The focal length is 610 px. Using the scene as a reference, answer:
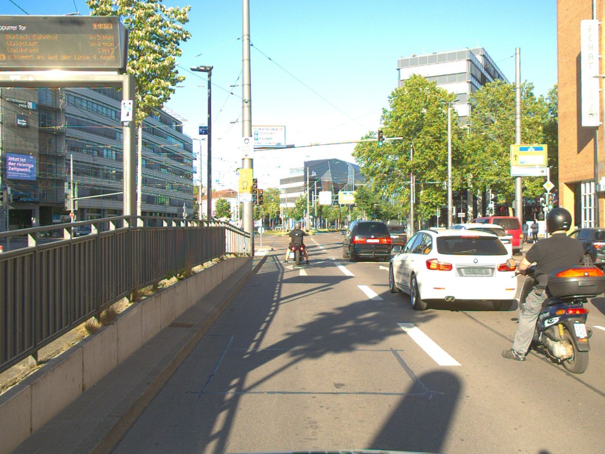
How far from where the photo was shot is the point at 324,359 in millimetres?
7135

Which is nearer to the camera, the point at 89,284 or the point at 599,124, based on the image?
the point at 89,284

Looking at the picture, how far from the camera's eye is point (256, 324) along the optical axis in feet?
31.4

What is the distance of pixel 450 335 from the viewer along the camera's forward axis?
8.96 m

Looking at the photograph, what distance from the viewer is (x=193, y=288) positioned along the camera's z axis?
34.6 feet

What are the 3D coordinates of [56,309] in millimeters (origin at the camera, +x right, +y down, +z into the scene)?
(-1959, 625, 4882)

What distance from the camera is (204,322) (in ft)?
29.7

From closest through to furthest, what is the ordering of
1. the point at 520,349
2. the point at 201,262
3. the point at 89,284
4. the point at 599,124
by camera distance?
1. the point at 89,284
2. the point at 520,349
3. the point at 201,262
4. the point at 599,124

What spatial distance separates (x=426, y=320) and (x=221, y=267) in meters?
5.94

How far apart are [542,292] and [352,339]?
2.62 m

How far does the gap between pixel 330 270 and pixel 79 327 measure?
52.8 feet

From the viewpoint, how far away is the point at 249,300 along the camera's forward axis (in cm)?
1268

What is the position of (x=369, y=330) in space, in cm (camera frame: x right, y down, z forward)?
(101, 147, 913)

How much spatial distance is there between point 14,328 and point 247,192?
19.8 m

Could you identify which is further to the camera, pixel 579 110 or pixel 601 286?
pixel 579 110

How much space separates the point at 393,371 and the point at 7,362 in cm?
393

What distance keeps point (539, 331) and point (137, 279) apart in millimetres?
4761

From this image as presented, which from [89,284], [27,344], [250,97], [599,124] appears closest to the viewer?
[27,344]

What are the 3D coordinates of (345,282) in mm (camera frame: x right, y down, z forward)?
(1184, 1445, 16733)

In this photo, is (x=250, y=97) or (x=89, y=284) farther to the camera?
(x=250, y=97)

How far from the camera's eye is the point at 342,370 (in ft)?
21.9

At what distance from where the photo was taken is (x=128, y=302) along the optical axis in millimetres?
6965

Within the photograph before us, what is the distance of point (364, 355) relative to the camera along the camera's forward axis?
7323 millimetres
